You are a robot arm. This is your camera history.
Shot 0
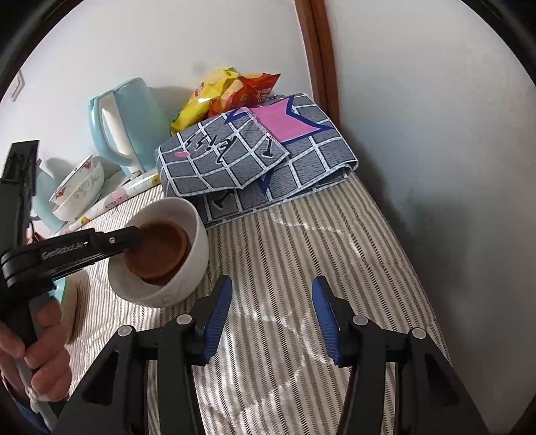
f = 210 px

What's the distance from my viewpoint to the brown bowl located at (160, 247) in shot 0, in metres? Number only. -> 0.188
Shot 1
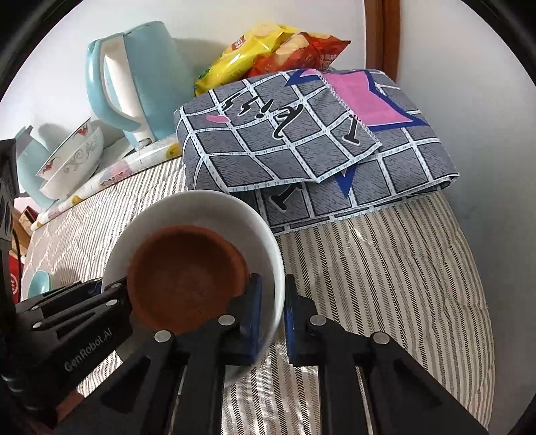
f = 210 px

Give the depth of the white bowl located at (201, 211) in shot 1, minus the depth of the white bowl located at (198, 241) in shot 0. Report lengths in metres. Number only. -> -0.036
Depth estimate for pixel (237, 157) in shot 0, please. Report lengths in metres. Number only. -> 0.268
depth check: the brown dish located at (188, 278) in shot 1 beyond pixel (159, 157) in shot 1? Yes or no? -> No.
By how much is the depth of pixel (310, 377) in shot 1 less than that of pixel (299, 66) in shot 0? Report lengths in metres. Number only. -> 0.276
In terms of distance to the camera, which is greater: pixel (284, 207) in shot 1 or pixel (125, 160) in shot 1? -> pixel (125, 160) in shot 1
